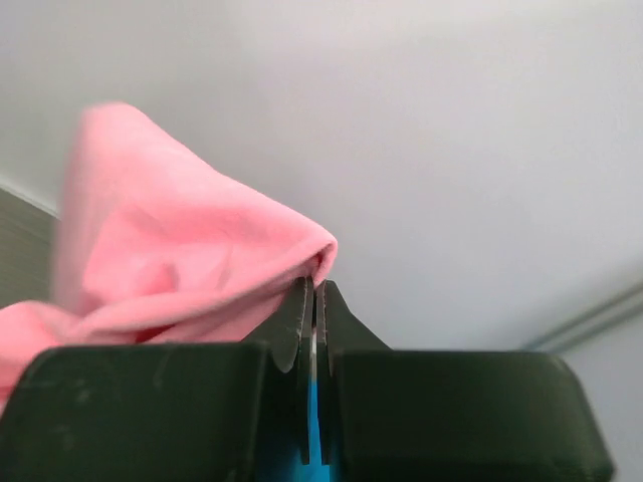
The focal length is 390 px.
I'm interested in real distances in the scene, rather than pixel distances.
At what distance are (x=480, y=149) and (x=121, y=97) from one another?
435 mm

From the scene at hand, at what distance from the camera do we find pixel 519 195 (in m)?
0.469

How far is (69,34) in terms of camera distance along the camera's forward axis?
1.451ft

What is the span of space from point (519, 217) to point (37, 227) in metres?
0.683

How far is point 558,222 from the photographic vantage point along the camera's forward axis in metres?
0.483

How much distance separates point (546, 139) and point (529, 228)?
0.121 metres

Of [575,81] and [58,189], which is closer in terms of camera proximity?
[575,81]

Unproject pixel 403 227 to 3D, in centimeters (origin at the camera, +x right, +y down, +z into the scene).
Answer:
(10.8, -1.8, 52.9)

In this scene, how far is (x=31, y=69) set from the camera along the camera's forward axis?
0.477 meters

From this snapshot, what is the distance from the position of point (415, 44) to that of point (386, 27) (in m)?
0.034

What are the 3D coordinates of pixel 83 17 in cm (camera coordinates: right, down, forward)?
(-26.3, -24.5, 42.8)

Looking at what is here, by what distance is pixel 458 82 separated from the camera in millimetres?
405

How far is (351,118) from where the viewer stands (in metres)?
0.448

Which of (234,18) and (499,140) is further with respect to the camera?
(499,140)

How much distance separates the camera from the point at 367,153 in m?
0.471

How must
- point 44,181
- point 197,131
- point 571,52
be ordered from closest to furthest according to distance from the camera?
point 571,52
point 197,131
point 44,181

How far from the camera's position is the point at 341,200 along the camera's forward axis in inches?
20.44

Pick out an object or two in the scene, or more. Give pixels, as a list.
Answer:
- light pink t-shirt [171,271]
